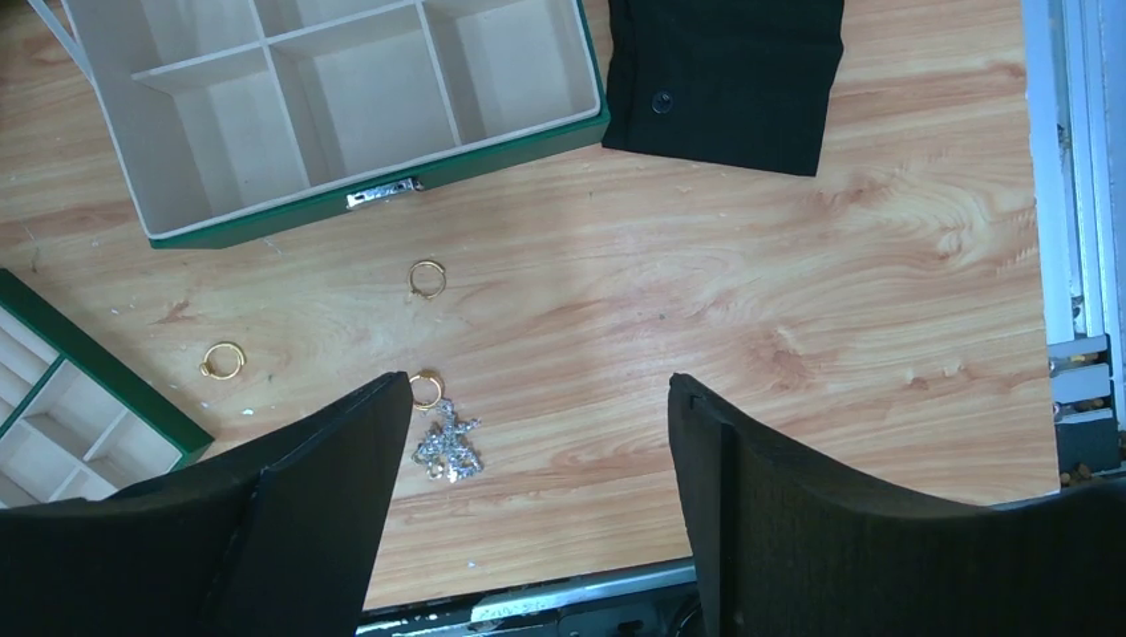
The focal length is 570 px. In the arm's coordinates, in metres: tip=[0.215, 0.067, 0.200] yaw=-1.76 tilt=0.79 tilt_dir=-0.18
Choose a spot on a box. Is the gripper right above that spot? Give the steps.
Box: pixel (295, 109)
Where the gripper would land: (552, 324)
Gap right in the picture: about -0.134 m
Gap up in the picture: about 0.117 m
Picture right, in the arm's axes = (cos(yaw), sin(yaw)) = (cos(-1.76), sin(-1.76)) = (-0.188, -0.982)
Picture up, in the arm's axes = (-sin(yaw), cos(yaw)) = (0.982, -0.188)
Move = gap right * picture right + gap up * picture up = -0.134 * (-0.188, -0.982) + 0.117 * (0.982, -0.188) = (0.140, 0.110) m
Goal = tip + move = (0.215, 0.067) + (0.140, 0.110) = (0.355, 0.177) m
Distance to move = sqrt(0.140^2 + 0.110^2) = 0.178 m
Lined up (within 0.02 m)? 0.178 >= 0.02, so no
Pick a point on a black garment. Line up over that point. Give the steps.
Black garment: pixel (725, 63)
Where the gripper would land: (552, 324)
Gap right in the picture: about 0.096 m
Gap up in the picture: about 0.147 m
Picture right, in the arm's axes = (cos(yaw), sin(yaw)) = (cos(-1.76), sin(-1.76)) = (-0.188, -0.982)
Picture up, in the arm's axes = (-sin(yaw), cos(yaw)) = (0.982, -0.188)
Move = gap right * picture right + gap up * picture up = 0.096 * (-0.188, -0.982) + 0.147 * (0.982, -0.188) = (0.126, -0.122) m
Goal = tip + move = (0.215, 0.067) + (0.126, -0.122) = (0.341, -0.055) m
Distance to move = sqrt(0.126^2 + (-0.122)^2) = 0.175 m
Lined up before the move (within 0.02 m)? 0.175 >= 0.02, so no
